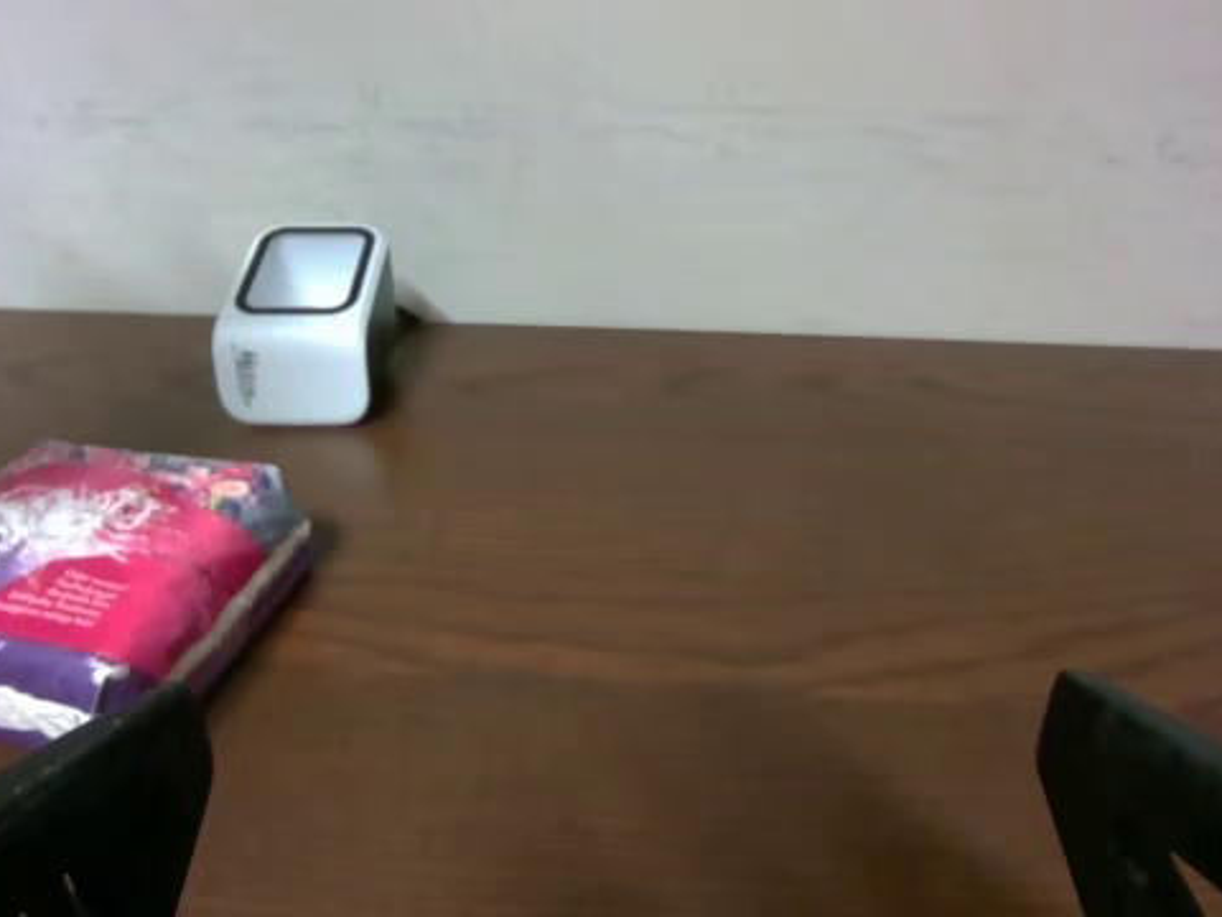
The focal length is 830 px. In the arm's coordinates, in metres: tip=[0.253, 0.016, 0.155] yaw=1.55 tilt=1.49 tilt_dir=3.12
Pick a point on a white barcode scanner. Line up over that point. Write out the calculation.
White barcode scanner: at (309, 314)
Going straight down, the gripper lands: below the picture
Error right in the picture: about -0.173 m
Error up in the picture: about 0.371 m
Picture right, in the arm's axes = (cos(yaw), sin(yaw)) = (cos(1.55), sin(1.55)) = (0.021, 1.000)
Picture up, in the arm's axes = (-sin(yaw), cos(yaw)) = (-1.000, 0.021)
Move = error right * picture right + error up * picture up = -0.173 * (0.021, 1.000) + 0.371 * (-1.000, 0.021) = (-0.375, -0.165) m
New position = tip + move = (0.253, 0.016) + (-0.375, -0.165) = (-0.122, -0.149) m
Length of the move = sqrt((-0.375)^2 + (-0.165)^2) = 0.410 m
Lined up to begin with (within 0.02 m)? 0.410 >= 0.02, so no
